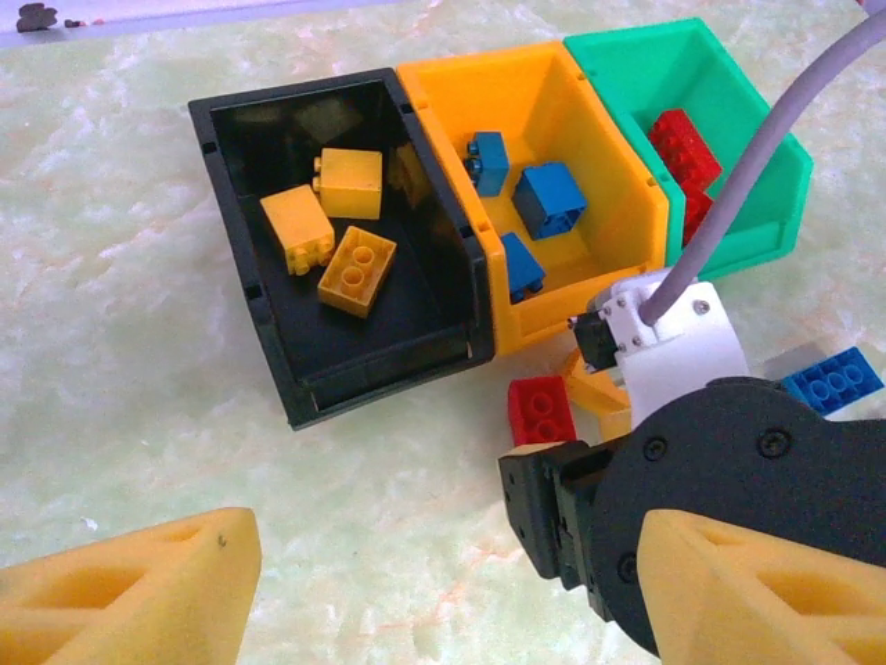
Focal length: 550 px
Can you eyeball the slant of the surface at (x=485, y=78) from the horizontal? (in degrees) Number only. 86
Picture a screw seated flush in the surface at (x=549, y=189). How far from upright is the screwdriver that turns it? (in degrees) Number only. 3
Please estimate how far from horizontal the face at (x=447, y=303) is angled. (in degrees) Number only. 87
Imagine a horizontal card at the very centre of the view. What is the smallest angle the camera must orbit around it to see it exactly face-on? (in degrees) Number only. 25
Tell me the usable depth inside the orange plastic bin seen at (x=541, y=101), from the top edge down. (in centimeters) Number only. 8
